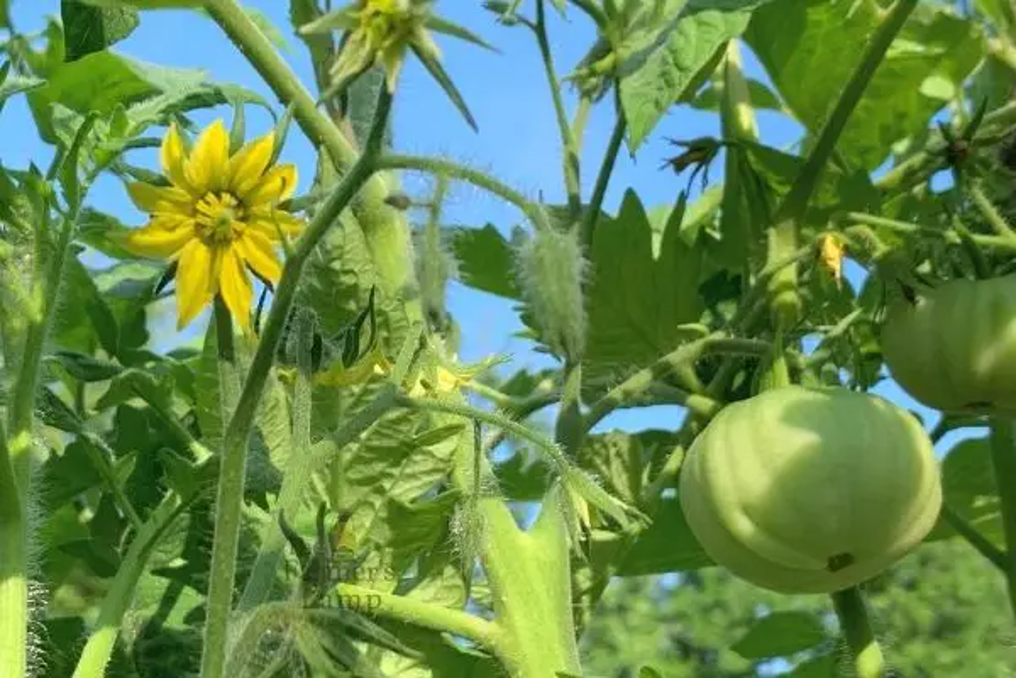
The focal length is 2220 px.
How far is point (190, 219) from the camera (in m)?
0.49
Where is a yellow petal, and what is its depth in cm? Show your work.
Pixel: (195, 280)
Edges: (182, 327), (204, 243)
Size in the image = √((204 − 182)² + (327 − 243)²) = 87 px
True size ≈ 1.9 cm
Distance = focal length × true size / size in the image = 2220 × 1.9 / 87 = 48.5 cm
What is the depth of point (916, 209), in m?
0.66
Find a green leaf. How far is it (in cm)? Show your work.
Pixel: (637, 294)
Edges: (615, 382), (637, 197)
Size in the image = √((637 − 615)² + (382 − 197)²) = 186 px
True size ≈ 5.3 cm
Distance = focal length × true size / size in the image = 2220 × 5.3 / 186 = 63.3 cm
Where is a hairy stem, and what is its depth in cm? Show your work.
Pixel: (468, 178)
Edges: (381, 156), (546, 214)
Size in the image = √((546 − 381)² + (214 − 156)²) = 175 px
True size ≈ 3.7 cm
Distance = focal length × true size / size in the image = 2220 × 3.7 / 175 = 46.9 cm
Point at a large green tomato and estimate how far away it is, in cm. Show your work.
Pixel: (811, 489)
Edges: (679, 495), (937, 482)
Size in the image = √((937 − 679)² + (495 − 482)²) = 258 px
True size ≈ 6.2 cm
Distance = focal length × true size / size in the image = 2220 × 6.2 / 258 = 53.3 cm
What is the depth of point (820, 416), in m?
0.53
